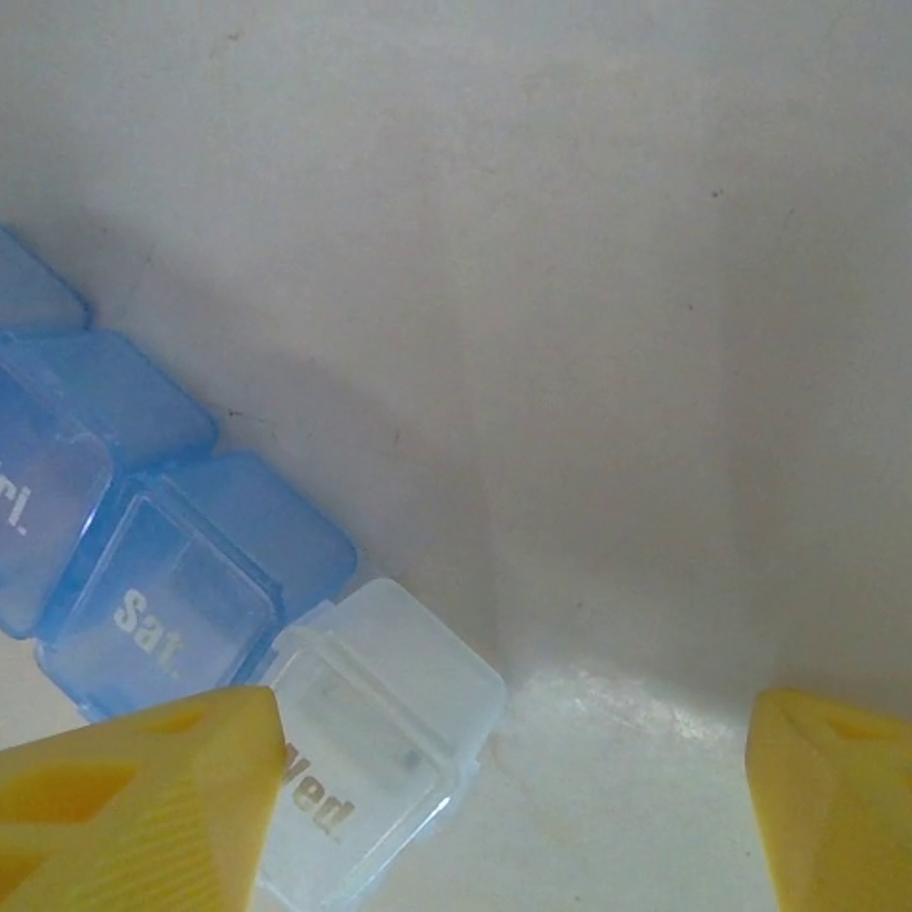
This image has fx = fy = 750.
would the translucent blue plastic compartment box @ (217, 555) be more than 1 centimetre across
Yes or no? Yes
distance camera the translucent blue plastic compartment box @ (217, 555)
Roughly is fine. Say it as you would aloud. Nine centimetres
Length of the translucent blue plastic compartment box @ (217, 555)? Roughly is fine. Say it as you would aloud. Four centimetres
